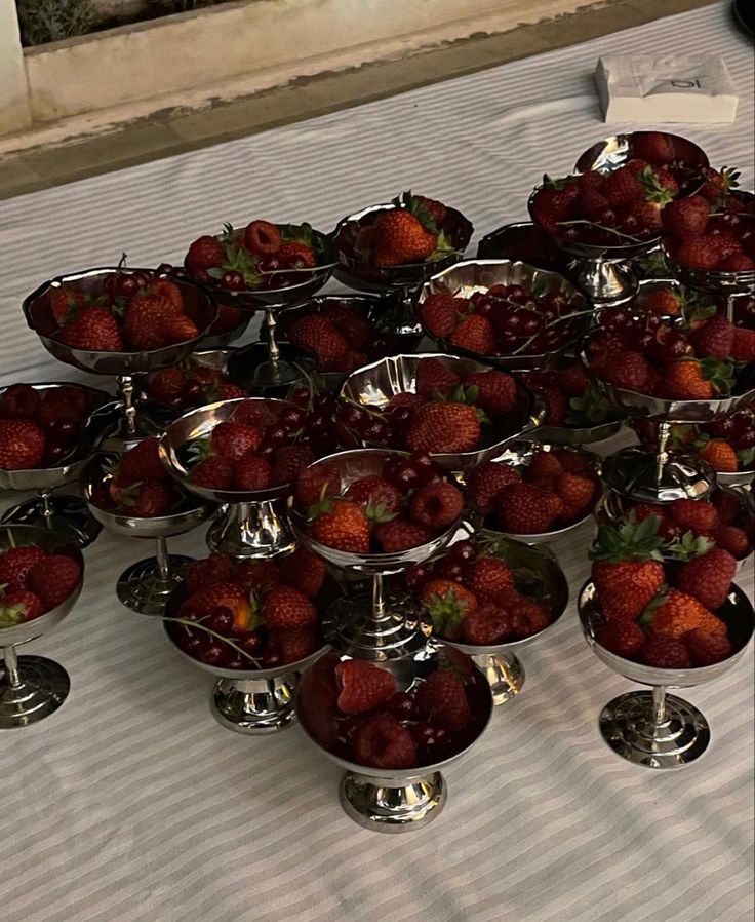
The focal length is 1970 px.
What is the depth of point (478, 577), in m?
1.04
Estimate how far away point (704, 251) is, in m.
1.15
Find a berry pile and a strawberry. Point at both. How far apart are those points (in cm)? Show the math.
Berry pile: pixel (439, 411), depth ≈ 103.7 cm
Strawberry: pixel (627, 568), depth ≈ 100.3 cm
Difference in the image plane ≈ 12.4 cm
Depth difference = 103.7 - 100.3 = 3.4 cm
Distance = √(difference in the image plane² + depth difference²) = √(12.4² + 3.4²) = 12.9 cm
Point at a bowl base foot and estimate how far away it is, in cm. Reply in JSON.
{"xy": [651, 735], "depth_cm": 102.5}
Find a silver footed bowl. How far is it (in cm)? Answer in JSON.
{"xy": [404, 379], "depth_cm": 110.3}
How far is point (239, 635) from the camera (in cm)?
100.8
